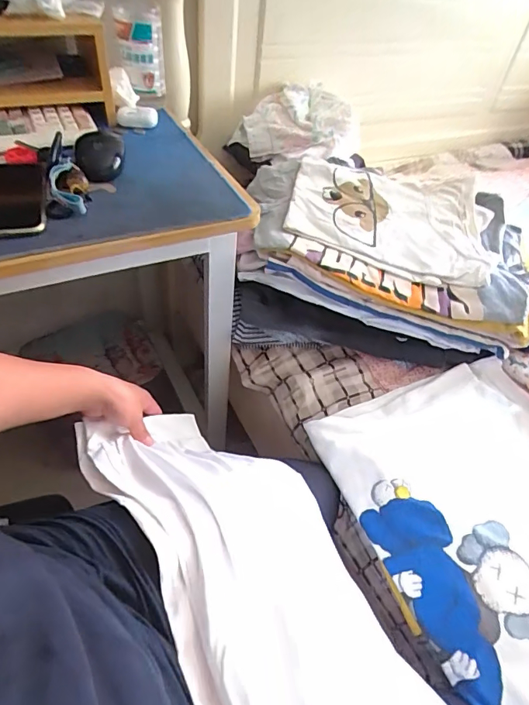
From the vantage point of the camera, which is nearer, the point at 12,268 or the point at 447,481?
the point at 12,268

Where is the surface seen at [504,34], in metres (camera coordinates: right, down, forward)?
(0.589, -0.781, 1.101)

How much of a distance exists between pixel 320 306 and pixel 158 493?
0.33m

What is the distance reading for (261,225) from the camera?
63.5 cm

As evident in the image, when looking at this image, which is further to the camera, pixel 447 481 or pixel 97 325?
pixel 97 325

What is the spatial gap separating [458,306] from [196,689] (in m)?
0.54

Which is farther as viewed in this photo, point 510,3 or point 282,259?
point 510,3

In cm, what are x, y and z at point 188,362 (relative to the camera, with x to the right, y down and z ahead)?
(-19.8, 2.5, 117.9)

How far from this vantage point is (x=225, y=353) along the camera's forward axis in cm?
83.3

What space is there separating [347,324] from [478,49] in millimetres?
941

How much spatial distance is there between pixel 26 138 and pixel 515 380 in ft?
2.45

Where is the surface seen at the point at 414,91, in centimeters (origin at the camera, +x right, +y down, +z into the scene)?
(36.6, -63.9, 109.6)

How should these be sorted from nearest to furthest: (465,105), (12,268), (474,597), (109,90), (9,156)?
(12,268), (474,597), (9,156), (109,90), (465,105)

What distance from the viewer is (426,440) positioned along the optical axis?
0.60 metres

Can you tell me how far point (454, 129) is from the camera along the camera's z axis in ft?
3.91

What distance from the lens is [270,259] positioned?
61.7 cm

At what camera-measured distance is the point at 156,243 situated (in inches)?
19.25

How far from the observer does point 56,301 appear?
40.07 inches

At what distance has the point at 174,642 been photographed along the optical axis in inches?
14.96

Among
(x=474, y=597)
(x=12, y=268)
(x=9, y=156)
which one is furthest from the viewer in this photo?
(x=9, y=156)

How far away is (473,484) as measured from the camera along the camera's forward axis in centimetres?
56.1

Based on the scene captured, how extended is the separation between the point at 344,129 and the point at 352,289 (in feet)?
1.19

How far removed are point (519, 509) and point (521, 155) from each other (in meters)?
1.20
